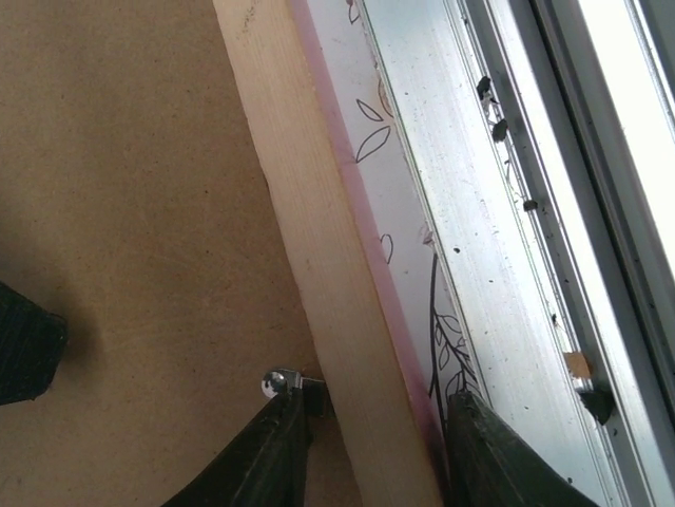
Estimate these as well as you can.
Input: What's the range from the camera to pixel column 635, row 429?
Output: I'd say 0.103 meters.
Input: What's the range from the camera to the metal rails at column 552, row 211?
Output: I'd say 0.110 meters.
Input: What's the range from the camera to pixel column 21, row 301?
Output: I'd say 0.097 meters.
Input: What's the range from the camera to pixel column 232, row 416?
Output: I'd say 0.111 meters.
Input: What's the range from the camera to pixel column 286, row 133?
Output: I'd say 0.088 meters.
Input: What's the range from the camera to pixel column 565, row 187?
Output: I'd say 0.108 meters.
